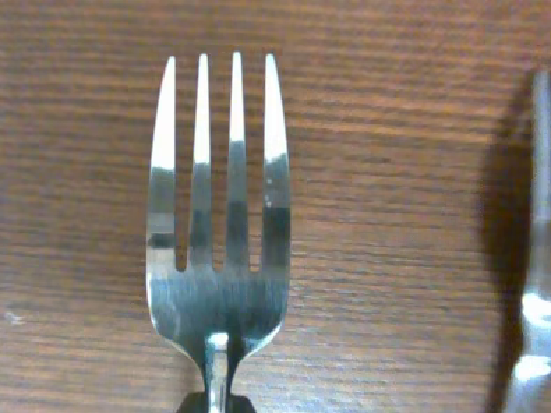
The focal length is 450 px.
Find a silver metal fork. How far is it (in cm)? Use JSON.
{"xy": [215, 309], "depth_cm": 9.0}
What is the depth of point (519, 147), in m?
0.114
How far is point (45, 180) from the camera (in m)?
0.112
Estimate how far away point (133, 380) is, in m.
0.119
